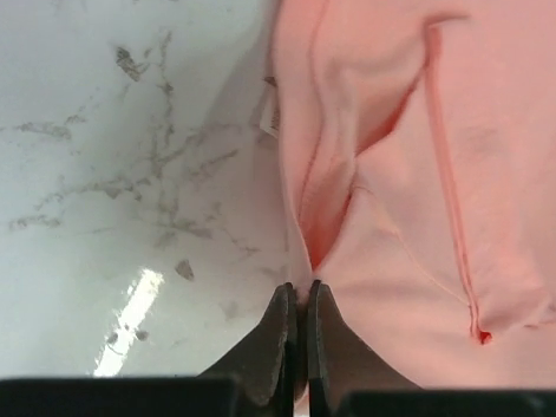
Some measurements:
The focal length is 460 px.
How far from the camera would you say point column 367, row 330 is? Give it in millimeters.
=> 246 millimeters
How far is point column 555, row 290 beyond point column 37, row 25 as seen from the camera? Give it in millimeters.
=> 161 millimeters
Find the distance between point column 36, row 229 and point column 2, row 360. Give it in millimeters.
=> 53 millimeters
